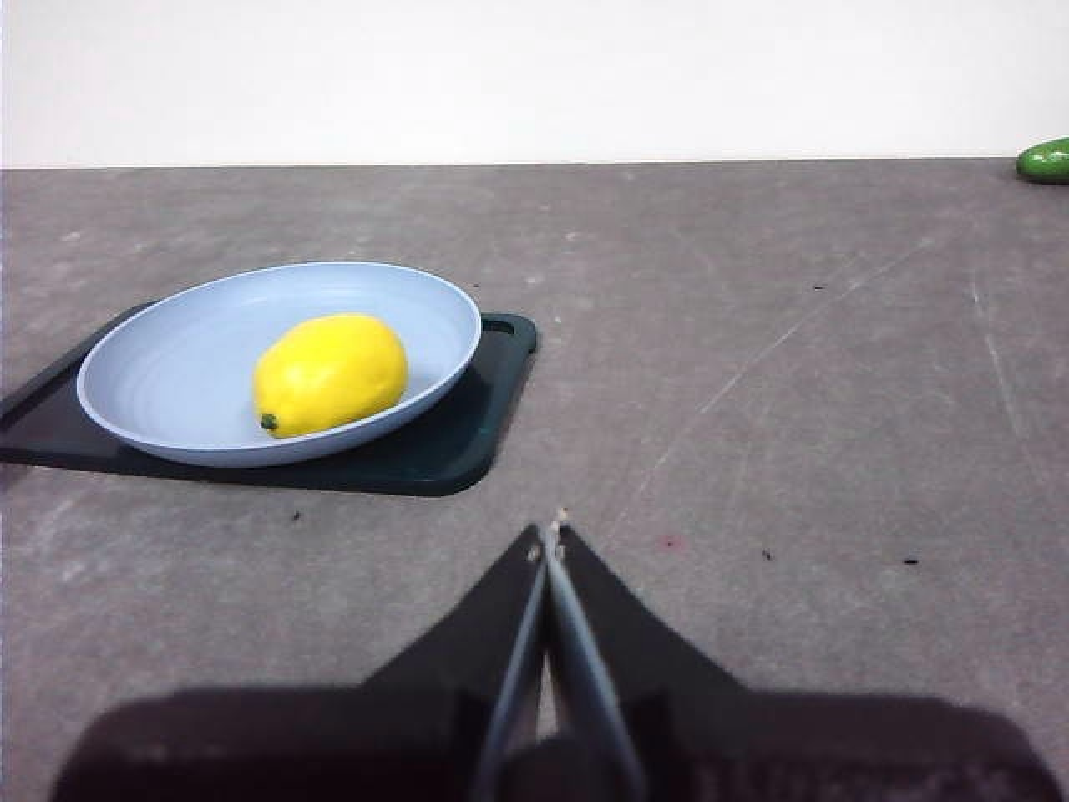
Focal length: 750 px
The camera depth at the yellow lemon at <331, 375> is 324 millimeters.
To grasp the yellow lemon at <331, 375>, the gripper must open about 68 millimeters.
The distance from the pale blue plate at <167, 368> to the flat black tray at <451, 438> is 169 millimeters.
The estimated depth of the pale blue plate at <167, 368> from the camera is 405 millimeters.
